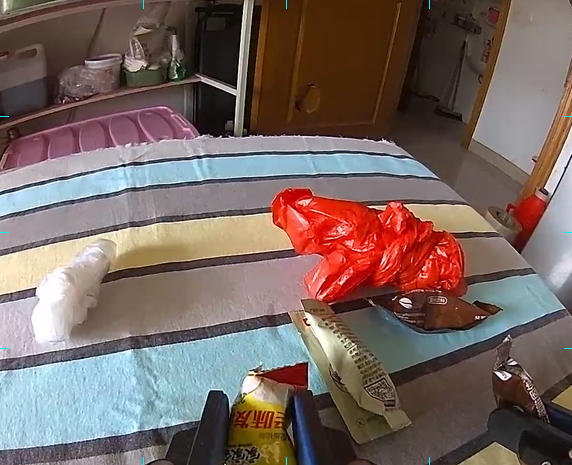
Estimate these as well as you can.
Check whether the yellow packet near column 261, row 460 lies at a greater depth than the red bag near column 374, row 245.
no
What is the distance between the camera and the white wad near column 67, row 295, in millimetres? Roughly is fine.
approx. 149 mm
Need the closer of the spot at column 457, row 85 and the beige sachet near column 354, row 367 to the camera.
the beige sachet near column 354, row 367
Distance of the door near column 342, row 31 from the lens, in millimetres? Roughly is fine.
approx. 1204 mm
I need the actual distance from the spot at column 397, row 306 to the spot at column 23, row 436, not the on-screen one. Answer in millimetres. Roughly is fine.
approx. 200 mm
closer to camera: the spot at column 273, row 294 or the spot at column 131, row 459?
the spot at column 131, row 459
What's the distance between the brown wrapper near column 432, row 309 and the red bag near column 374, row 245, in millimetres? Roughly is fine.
approx. 53 mm
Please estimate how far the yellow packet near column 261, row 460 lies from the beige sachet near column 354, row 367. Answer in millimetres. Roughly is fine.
approx. 74 mm
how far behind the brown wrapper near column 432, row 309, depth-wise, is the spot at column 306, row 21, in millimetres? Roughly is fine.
approx. 909 mm
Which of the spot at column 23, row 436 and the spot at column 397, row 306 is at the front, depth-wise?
the spot at column 23, row 436
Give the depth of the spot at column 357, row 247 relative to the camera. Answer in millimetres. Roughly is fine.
approx. 191 mm
